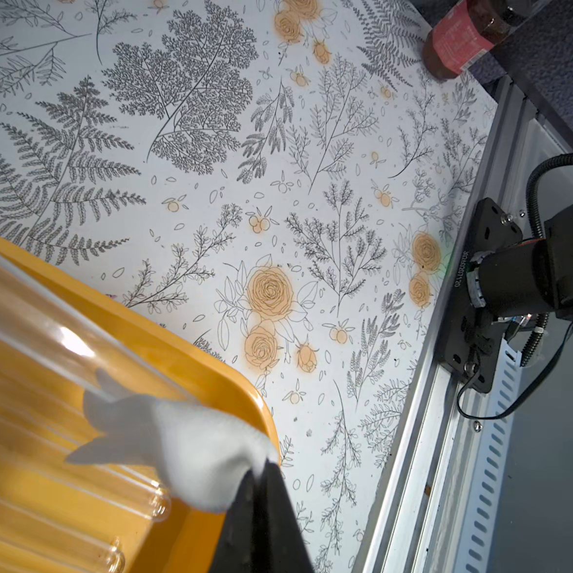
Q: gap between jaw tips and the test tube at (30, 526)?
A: around 151 mm
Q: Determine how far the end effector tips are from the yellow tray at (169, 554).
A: around 142 mm
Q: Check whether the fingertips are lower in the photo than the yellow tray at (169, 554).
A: no
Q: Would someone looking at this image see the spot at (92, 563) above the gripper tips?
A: no
